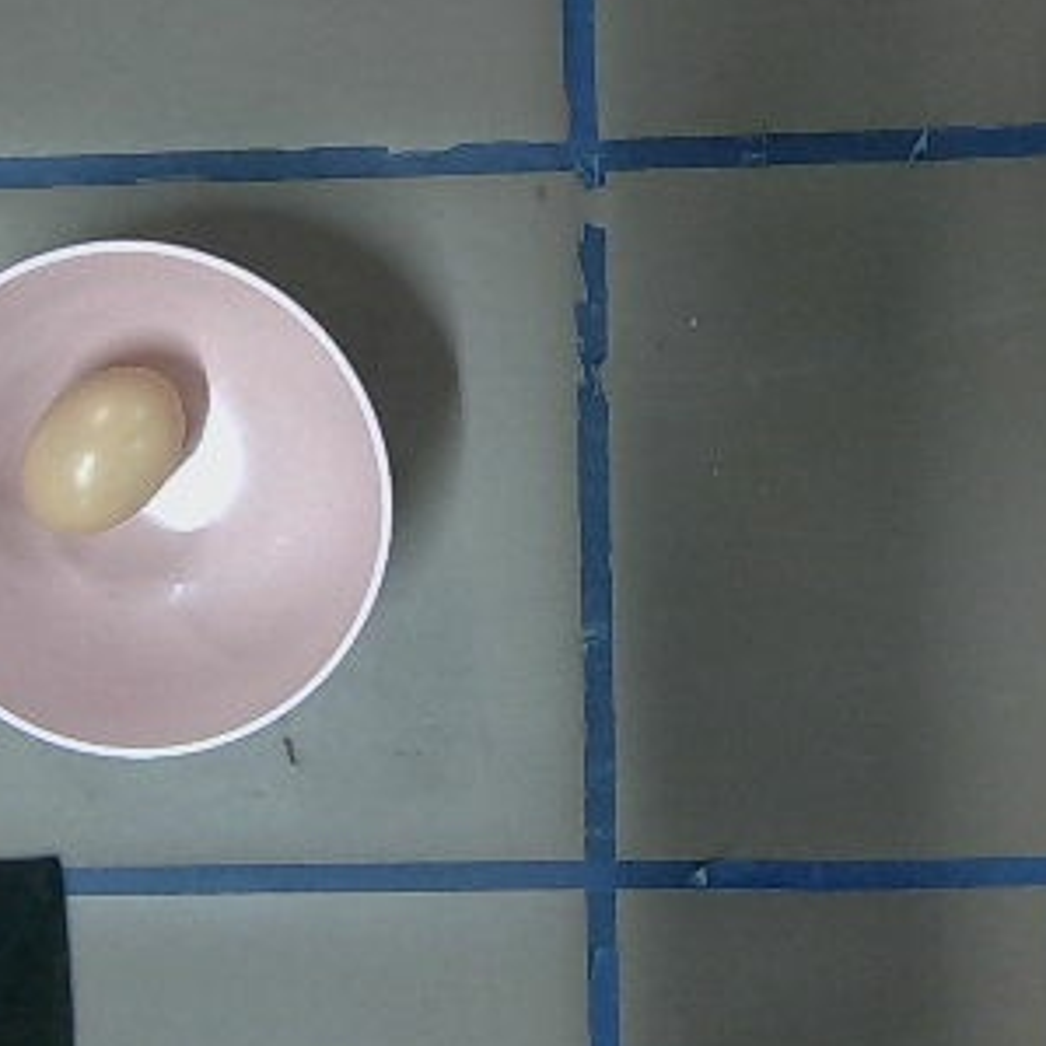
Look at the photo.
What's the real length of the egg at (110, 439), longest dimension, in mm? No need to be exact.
roughly 57 millimetres
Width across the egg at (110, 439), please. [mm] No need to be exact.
roughly 41 millimetres
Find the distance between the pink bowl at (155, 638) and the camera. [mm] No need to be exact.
roughly 508 millimetres
